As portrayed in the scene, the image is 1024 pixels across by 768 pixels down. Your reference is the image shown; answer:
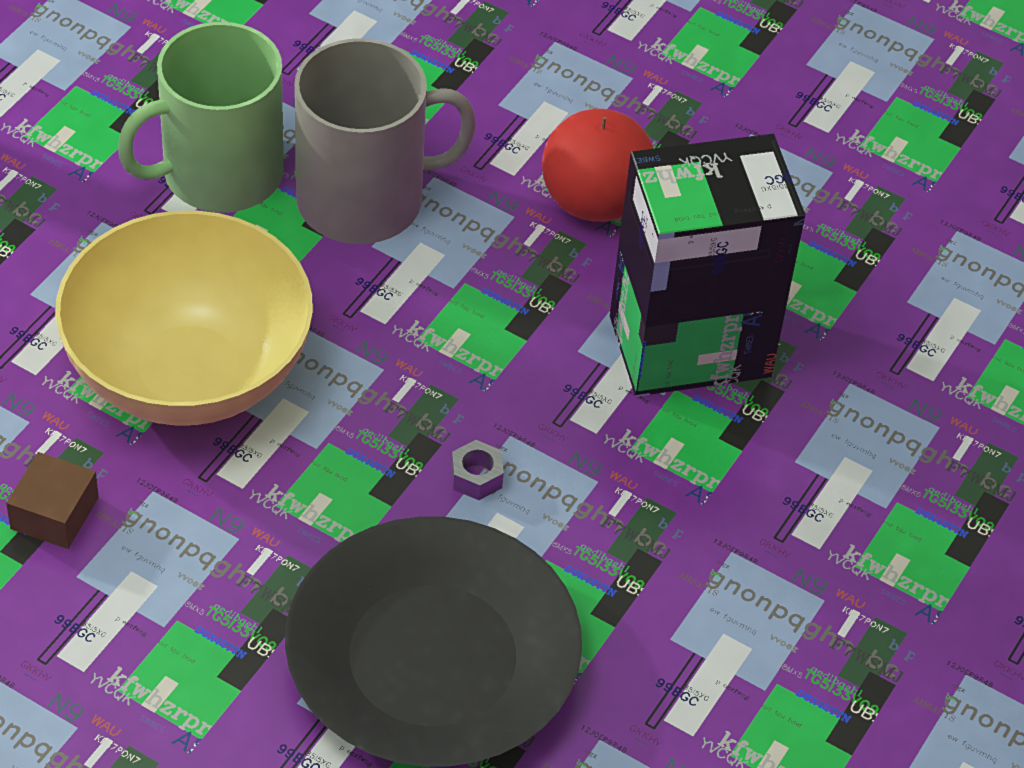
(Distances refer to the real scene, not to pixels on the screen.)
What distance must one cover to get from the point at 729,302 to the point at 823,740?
29.4 cm

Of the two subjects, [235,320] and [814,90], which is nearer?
[235,320]

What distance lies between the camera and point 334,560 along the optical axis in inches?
65.97

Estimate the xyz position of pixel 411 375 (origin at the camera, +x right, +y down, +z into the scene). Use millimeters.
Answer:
(-68, -6, 1799)

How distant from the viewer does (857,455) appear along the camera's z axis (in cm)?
177.7

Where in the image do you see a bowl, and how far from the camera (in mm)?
(184,316), 1813 mm

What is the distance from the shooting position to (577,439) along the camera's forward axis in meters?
1.77

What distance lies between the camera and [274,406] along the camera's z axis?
1.78 meters

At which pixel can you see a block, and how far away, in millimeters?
[52, 500], 1684 millimeters

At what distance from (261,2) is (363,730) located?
650 millimetres

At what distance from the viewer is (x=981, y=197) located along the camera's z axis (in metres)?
1.93

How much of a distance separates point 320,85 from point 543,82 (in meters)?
0.20

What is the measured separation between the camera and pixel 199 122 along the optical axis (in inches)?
71.35

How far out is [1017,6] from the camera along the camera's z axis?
2.06 meters

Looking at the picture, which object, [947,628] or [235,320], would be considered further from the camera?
[235,320]

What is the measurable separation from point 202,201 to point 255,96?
0.09 metres

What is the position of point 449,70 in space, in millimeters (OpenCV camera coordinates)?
(-46, -232, 1981)

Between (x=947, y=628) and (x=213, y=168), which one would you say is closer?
(x=947, y=628)

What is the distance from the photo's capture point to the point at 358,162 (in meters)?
1.80
